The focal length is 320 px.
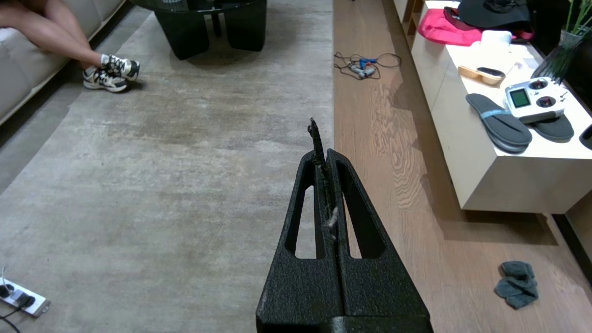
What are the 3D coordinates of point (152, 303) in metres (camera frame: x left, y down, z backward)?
(0.489, 0.467, -1.068)

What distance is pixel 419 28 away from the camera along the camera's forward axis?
152.2 centimetres

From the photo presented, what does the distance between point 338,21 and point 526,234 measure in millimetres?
1933

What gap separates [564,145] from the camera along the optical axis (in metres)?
1.008

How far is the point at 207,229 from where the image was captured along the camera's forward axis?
1259 mm

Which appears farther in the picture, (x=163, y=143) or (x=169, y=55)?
(x=169, y=55)

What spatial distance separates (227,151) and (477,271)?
1.154 meters

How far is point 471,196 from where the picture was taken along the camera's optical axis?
113.3cm

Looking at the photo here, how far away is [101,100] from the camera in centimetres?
180.8

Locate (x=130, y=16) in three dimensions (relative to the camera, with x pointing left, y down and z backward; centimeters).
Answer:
(129.4, -117.1, -252.8)

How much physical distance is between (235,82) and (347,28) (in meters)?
1.024

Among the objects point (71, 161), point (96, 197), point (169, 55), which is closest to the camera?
point (96, 197)

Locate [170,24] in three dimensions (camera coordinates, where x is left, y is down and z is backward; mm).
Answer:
(730, -825, -1884)

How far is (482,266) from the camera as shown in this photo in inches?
45.40

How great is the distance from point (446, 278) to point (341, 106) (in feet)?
3.375

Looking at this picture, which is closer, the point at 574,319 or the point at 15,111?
the point at 574,319

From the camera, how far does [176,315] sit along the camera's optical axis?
3.426 feet

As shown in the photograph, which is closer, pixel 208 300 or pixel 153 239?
pixel 208 300

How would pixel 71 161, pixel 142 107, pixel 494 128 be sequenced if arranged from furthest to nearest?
pixel 142 107, pixel 71 161, pixel 494 128

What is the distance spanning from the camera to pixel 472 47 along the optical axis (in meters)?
1.327

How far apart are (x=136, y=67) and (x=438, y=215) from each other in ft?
5.618

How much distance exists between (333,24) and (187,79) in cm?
118.7

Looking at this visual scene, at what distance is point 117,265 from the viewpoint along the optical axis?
1.157 m
